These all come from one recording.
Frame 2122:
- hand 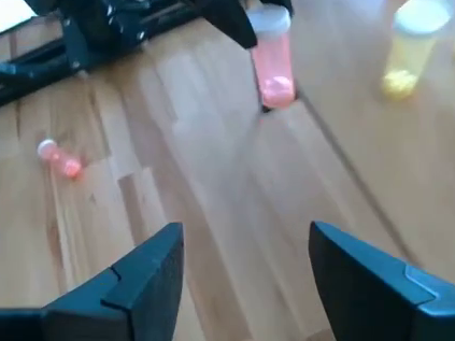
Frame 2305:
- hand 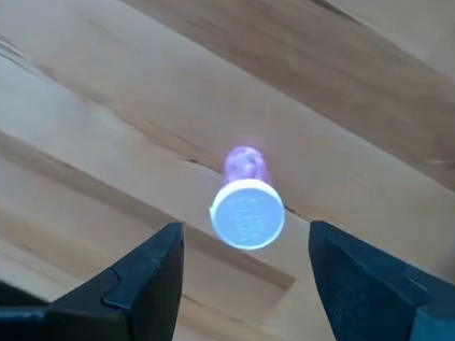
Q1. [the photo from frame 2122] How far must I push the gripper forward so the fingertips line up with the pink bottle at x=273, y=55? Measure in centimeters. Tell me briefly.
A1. About 13.7 centimetres, forward only.

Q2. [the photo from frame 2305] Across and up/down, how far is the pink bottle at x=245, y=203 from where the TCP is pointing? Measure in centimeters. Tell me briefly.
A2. 0.2 centimetres to the left and 0.6 centimetres up.

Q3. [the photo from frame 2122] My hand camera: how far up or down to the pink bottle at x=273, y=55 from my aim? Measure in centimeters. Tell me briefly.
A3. Estimate: 5.0 centimetres up.

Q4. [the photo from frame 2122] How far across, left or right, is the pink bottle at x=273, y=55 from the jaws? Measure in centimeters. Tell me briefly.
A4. Should be 2.3 centimetres to the right.

